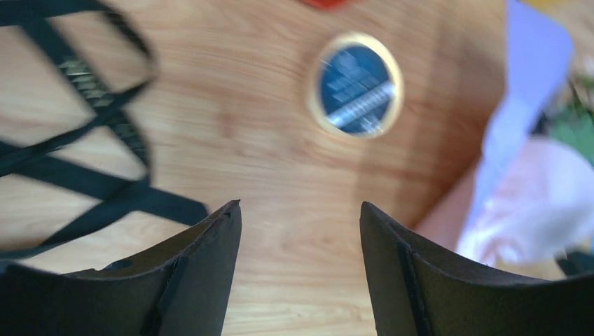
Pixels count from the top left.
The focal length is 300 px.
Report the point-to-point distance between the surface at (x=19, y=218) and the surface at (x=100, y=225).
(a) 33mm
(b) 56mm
b

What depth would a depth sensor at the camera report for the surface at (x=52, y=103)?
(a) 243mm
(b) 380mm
a

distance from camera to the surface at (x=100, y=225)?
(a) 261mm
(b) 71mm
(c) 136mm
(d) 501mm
a

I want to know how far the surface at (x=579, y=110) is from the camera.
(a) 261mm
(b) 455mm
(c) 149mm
b

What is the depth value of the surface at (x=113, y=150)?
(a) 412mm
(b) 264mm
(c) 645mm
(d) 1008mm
b

